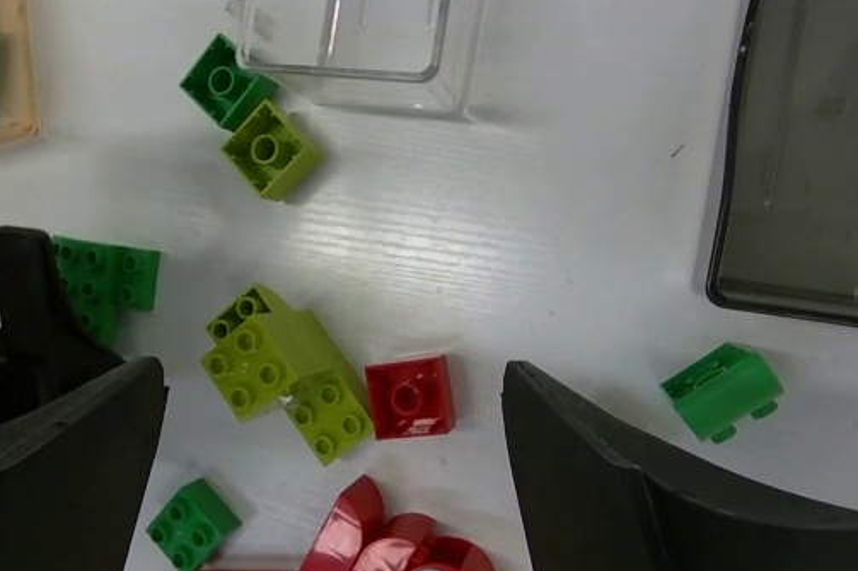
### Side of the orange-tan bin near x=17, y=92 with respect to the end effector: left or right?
Left.

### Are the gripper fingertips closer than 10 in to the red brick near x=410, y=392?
Yes.

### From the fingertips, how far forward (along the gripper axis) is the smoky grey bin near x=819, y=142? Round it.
5 in.

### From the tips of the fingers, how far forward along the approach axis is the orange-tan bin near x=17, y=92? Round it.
9 in.

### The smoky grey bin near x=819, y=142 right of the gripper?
Yes.

